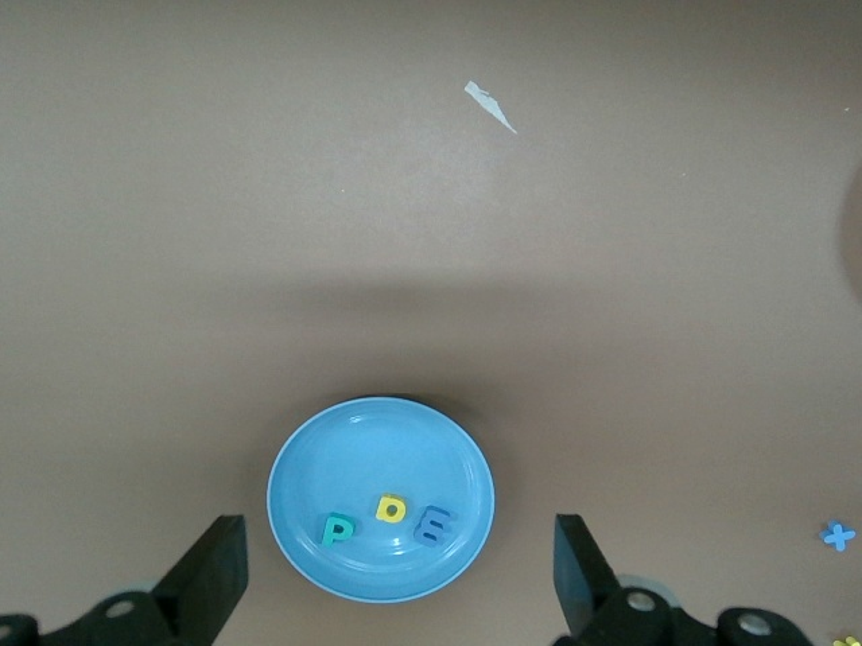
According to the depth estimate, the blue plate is 47cm from the camera.
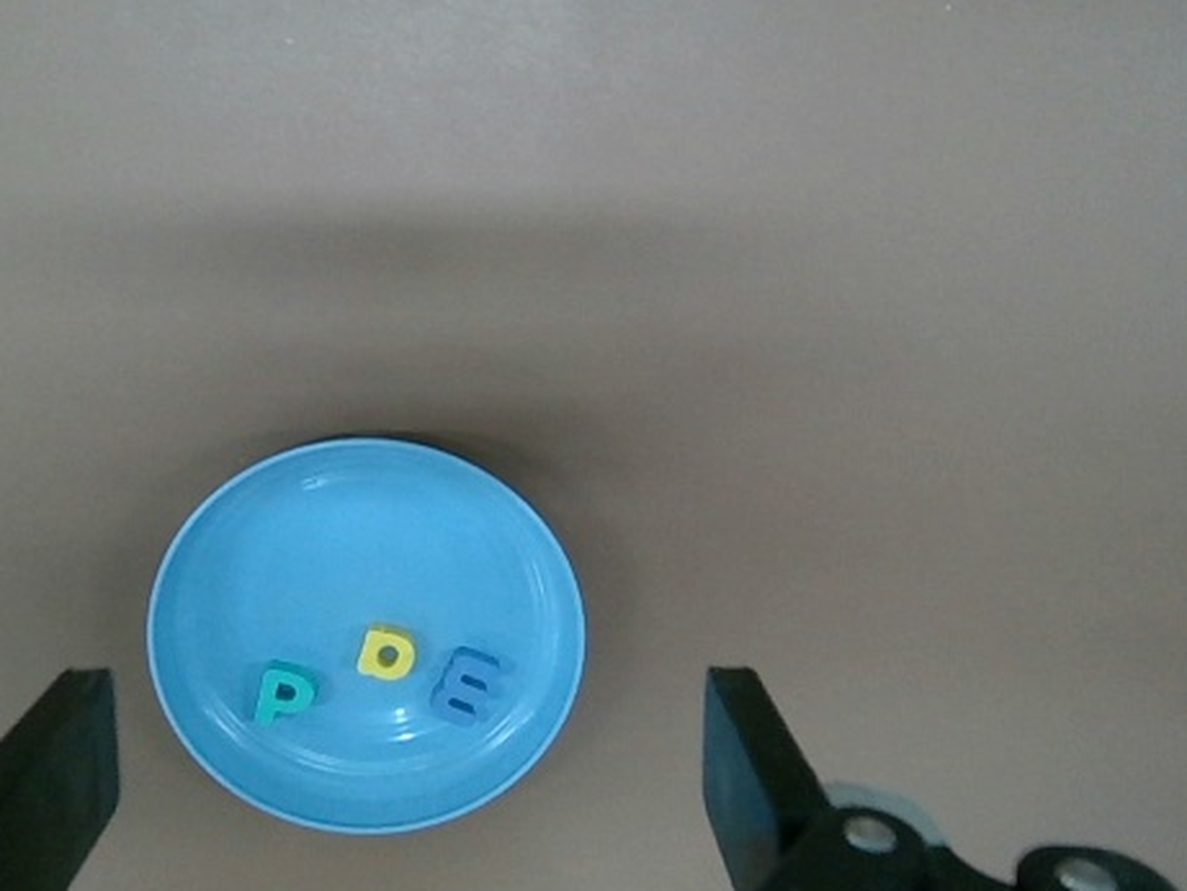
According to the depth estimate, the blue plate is 47cm from the camera.
